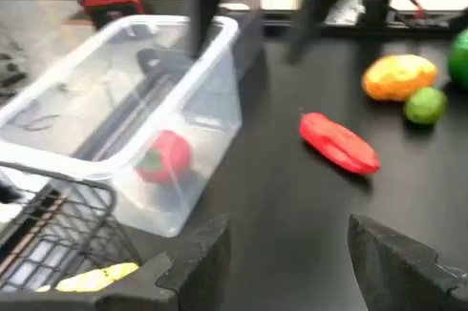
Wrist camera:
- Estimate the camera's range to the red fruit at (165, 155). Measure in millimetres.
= 301
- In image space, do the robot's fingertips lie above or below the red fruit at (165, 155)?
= below
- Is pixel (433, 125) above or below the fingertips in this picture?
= above
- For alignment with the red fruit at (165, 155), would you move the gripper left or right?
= left
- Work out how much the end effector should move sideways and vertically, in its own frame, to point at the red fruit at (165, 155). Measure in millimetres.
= left 105 / down 31
